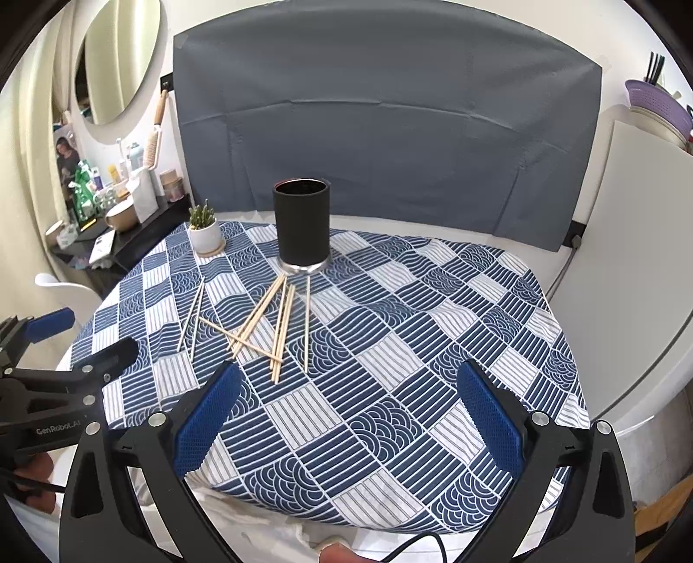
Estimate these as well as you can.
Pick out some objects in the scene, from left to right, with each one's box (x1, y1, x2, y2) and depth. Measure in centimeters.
1. black shelf: [50, 194, 190, 298]; 52.1 cm
2. blue patterned tablecloth: [68, 222, 589, 533]; 29.2 cm
3. hair brush: [143, 90, 168, 170]; 51.5 cm
4. small potted cactus: [188, 200, 224, 255]; 53.5 cm
5. wooden chopstick: [227, 274, 286, 359]; 41.1 cm
6. black cylindrical container: [273, 179, 330, 272]; 44.1 cm

